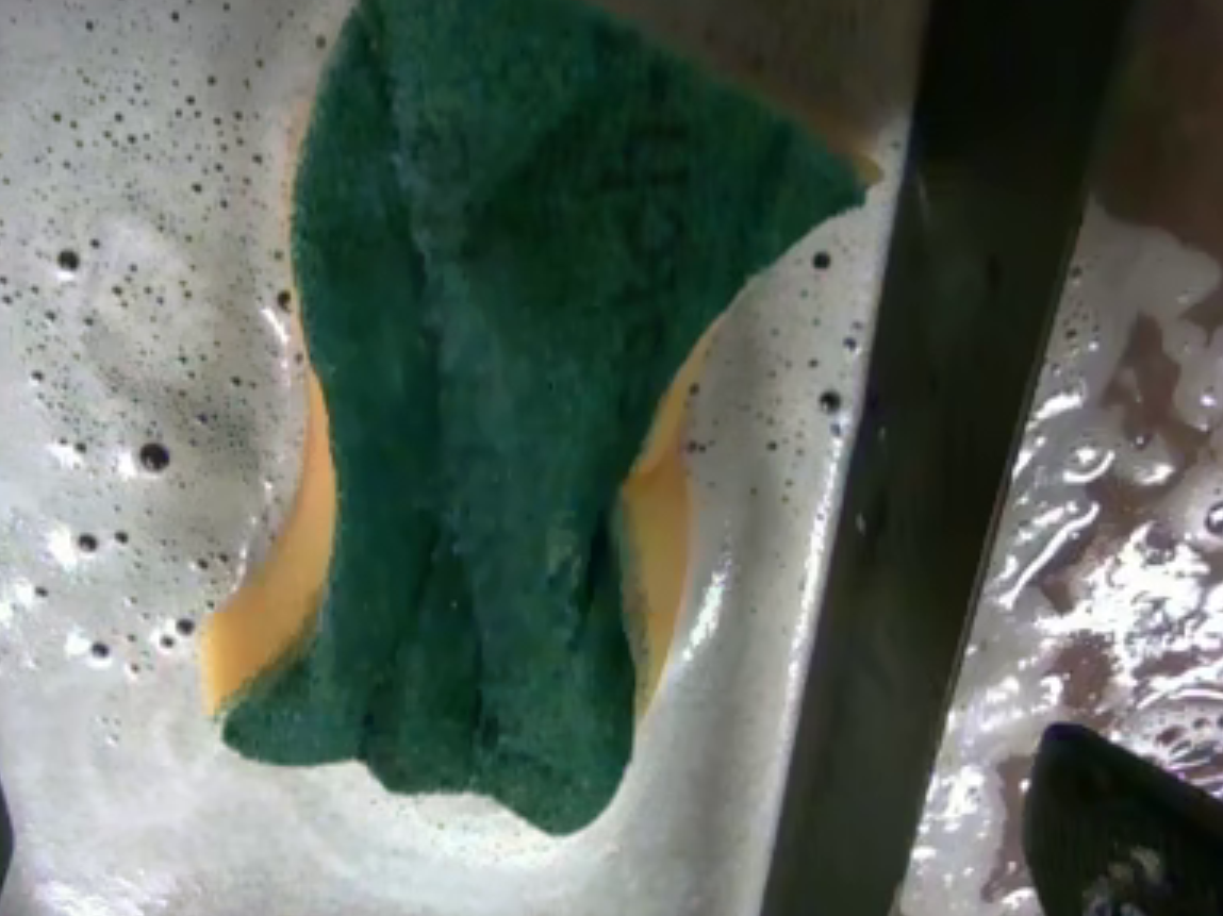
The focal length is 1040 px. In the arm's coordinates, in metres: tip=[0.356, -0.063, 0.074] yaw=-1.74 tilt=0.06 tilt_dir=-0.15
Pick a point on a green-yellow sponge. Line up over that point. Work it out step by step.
Green-yellow sponge: at (506, 390)
Going straight down, the gripper lands at: (520, 530)
Offset right in the image ≈ -0.003 m
Offset up in the image ≈ 0.021 m
Image right, in the arm's axes = (cos(yaw), sin(yaw)) = (cos(-1.74), sin(-1.74)) = (-0.168, -0.986)
Image up, in the arm's axes = (-sin(yaw), cos(yaw)) = (0.986, -0.168)
Move = offset right × image right + offset up × image up = -0.003 × (-0.168, -0.986) + 0.021 × (0.986, -0.168) = (0.021, -0.001) m
Target = tip + move = (0.356, -0.063) + (0.021, -0.001) = (0.377, -0.064) m
Distance to move = √(0.021² + (-0.001)²) = 0.021 m
Lined up already (within 0.02 m)? 0.021 ≥ 0.02, so no
